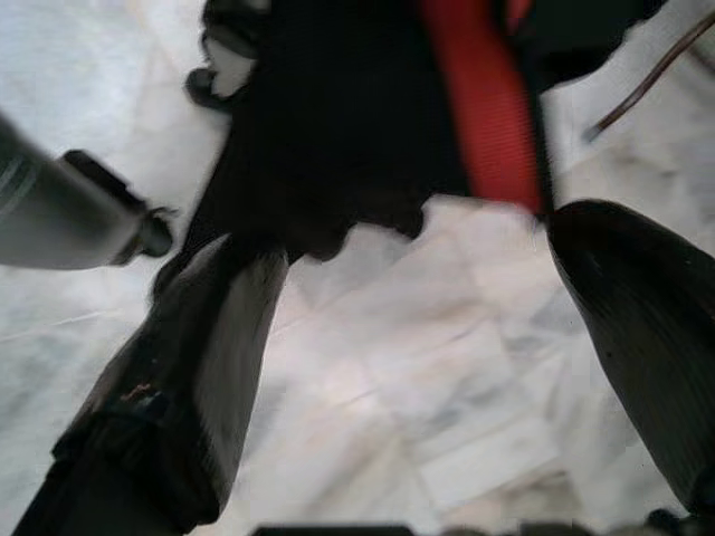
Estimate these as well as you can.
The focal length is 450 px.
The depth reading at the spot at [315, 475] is 816 mm.
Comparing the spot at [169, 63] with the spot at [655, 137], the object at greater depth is the spot at [655, 137].
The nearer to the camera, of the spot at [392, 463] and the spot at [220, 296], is the spot at [220, 296].
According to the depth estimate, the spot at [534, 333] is 932 mm from the camera.
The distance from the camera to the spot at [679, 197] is 1020 mm.
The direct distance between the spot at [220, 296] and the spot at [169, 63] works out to 772 mm.
